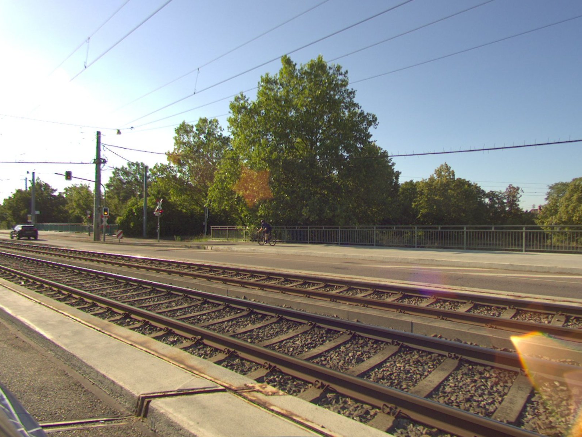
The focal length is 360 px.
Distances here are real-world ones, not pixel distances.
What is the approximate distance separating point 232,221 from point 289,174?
22.9m

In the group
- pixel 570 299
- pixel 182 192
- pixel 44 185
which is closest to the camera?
pixel 570 299

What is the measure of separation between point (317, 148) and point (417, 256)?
1499 centimetres

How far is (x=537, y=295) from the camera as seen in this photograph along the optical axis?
8.42 m

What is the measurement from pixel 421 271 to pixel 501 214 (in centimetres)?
7671

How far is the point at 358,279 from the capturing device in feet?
36.8

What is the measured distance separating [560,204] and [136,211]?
187 feet

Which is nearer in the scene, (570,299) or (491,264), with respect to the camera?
(570,299)

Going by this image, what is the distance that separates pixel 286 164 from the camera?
24.3 meters

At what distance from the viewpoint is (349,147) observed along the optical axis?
25.2 metres

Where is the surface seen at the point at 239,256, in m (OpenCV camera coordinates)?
(-3.05, 2.21, 21.69)

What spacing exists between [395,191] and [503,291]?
1426 inches

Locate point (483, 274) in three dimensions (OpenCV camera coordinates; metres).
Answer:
(6.76, 1.89, 12.68)

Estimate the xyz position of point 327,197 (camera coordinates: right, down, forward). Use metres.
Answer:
(2.81, -1.54, 28.11)

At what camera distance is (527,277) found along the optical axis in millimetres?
11670

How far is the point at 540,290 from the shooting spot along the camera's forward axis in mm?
9065

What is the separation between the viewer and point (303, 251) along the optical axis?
21.8 metres

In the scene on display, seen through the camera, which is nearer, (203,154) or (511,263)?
(511,263)

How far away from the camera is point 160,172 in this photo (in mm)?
45744

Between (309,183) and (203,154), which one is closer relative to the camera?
(309,183)

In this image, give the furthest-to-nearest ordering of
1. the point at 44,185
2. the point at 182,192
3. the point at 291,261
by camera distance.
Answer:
the point at 44,185 → the point at 182,192 → the point at 291,261

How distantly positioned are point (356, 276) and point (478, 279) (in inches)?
144

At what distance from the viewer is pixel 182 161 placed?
1705 inches
